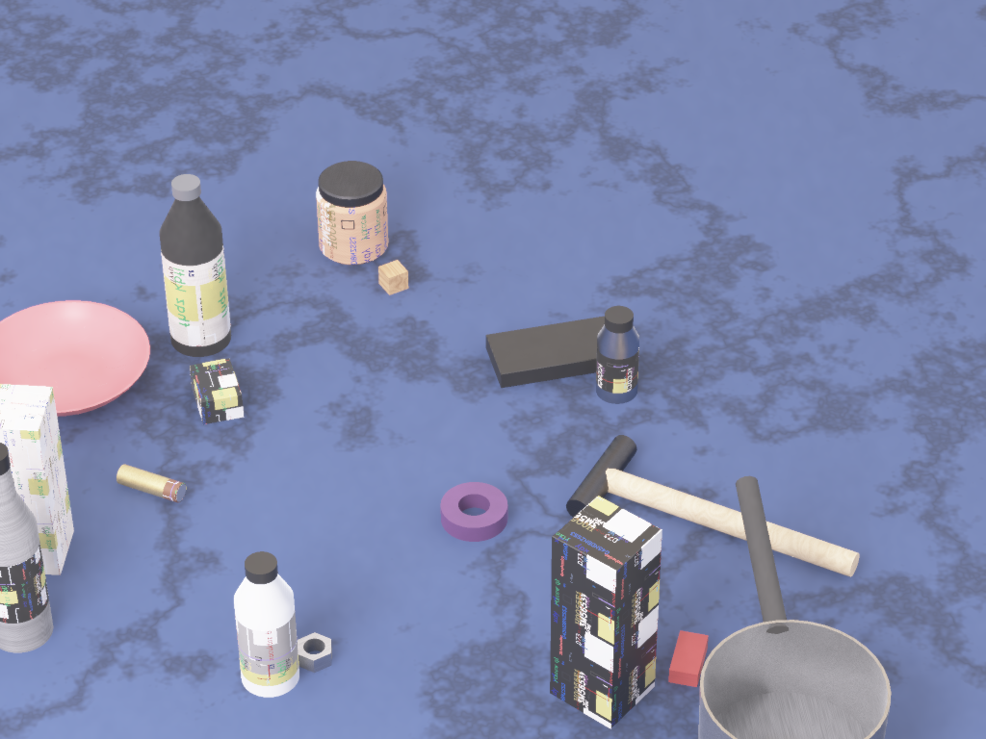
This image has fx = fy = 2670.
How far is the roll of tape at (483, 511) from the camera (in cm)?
271.1
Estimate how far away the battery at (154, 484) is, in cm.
282.0
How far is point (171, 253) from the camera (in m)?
2.805
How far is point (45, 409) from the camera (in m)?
2.536
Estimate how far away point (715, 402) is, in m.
2.827
